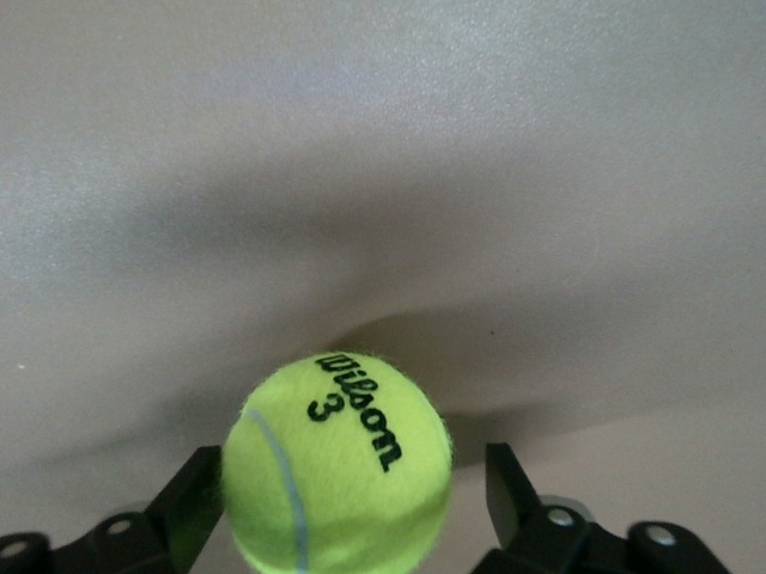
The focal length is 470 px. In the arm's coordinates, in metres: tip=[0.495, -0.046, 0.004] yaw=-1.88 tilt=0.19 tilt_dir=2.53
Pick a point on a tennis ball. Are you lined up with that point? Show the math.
Tennis ball: pixel (336, 459)
Going straight down, the gripper lands at: (356, 449)
Gap right in the image ≈ 0.001 m
Gap up in the image ≈ 0.035 m, ignoring height (the point only appears below the landing spot because of the viewpoint)
Image right, in the arm's axes = (cos(yaw), sin(yaw)) = (cos(-1.88), sin(-1.88)) = (-0.304, -0.953)
Image up, in the arm's axes = (-sin(yaw), cos(yaw)) = (0.953, -0.304)
Move = gap right × image right + gap up × image up = 0.001 × (-0.304, -0.953) + 0.035 × (0.953, -0.304) = (0.033, -0.012) m
New position = tip + move = (0.495, -0.046) + (0.033, -0.012) = (0.528, -0.058) m
Length of the move = √(0.033² + (-0.012)²) = 0.035 m
Lined up (within 0.02 m)? 0.035 ≥ 0.02, so no
